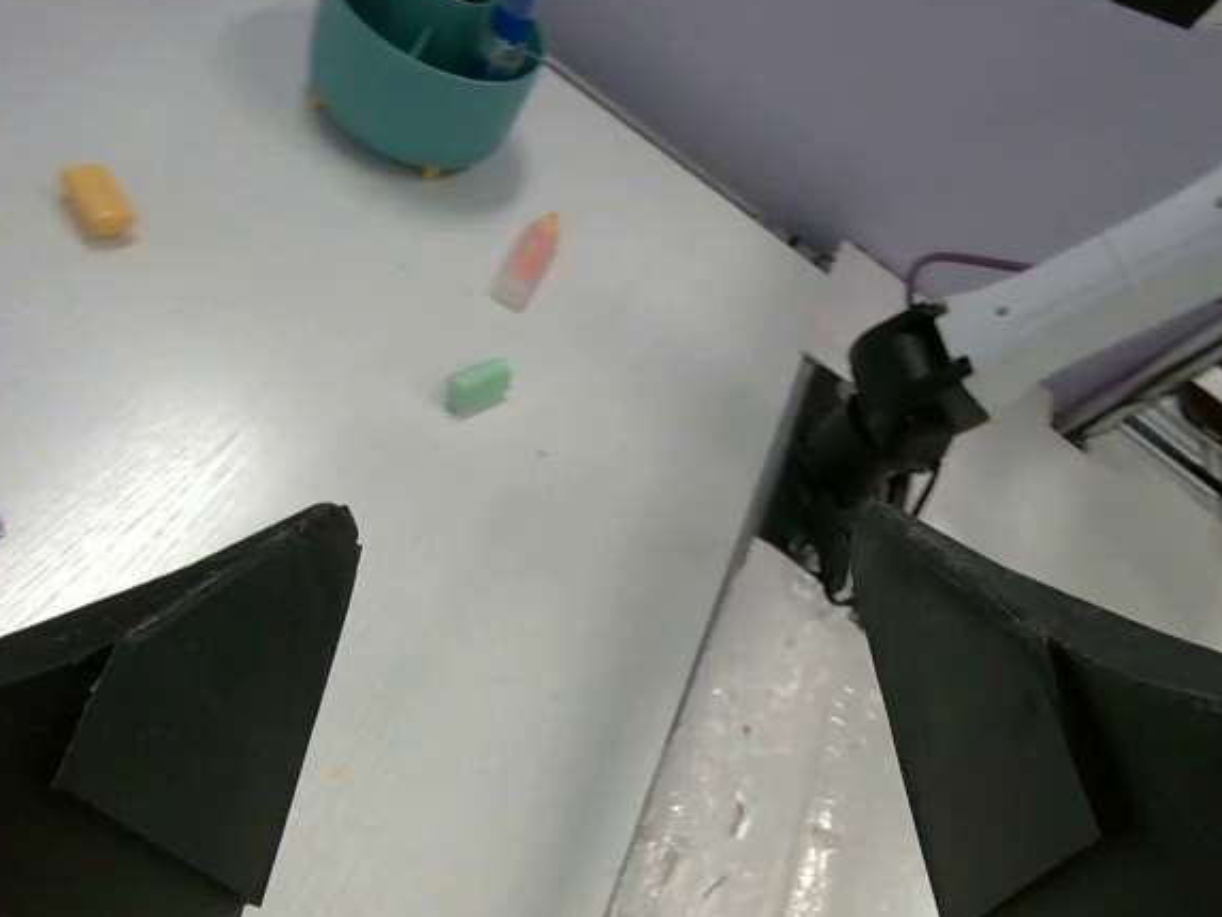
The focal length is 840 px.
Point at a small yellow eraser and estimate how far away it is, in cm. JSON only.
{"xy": [99, 203], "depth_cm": 44.0}
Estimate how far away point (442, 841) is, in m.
0.371
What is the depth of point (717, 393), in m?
0.622
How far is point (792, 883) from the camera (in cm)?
43.9
